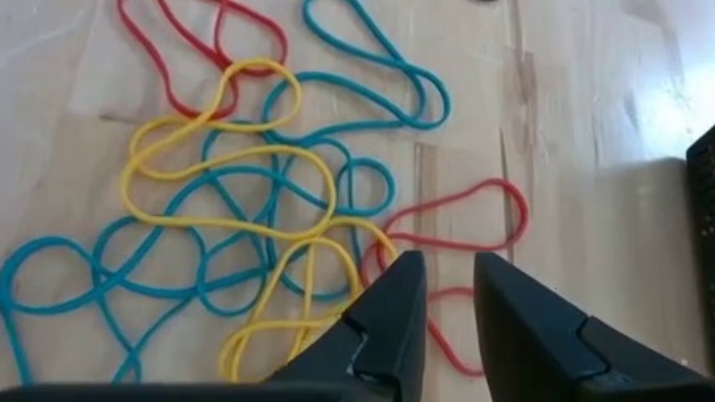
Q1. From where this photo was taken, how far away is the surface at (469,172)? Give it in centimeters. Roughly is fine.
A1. 23

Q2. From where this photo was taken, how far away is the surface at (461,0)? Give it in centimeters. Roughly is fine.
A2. 26

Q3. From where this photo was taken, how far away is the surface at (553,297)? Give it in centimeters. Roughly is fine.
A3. 8

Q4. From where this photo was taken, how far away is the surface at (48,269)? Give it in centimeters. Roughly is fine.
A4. 17

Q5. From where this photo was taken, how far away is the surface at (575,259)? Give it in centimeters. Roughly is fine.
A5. 23

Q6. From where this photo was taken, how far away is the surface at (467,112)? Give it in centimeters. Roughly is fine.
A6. 24

